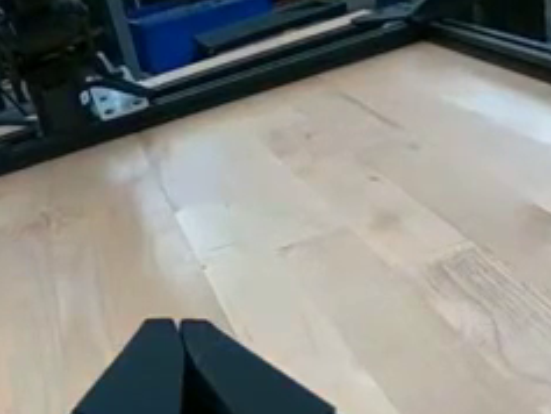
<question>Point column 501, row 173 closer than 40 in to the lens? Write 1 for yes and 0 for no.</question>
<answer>1</answer>
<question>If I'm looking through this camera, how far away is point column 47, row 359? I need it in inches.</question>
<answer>16.1</answer>
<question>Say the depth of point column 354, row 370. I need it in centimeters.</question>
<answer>36.1</answer>
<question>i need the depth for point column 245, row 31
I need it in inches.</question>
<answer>95.6</answer>
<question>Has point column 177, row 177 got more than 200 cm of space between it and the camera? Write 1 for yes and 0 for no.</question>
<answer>0</answer>
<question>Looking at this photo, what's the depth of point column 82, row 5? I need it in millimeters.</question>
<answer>685</answer>
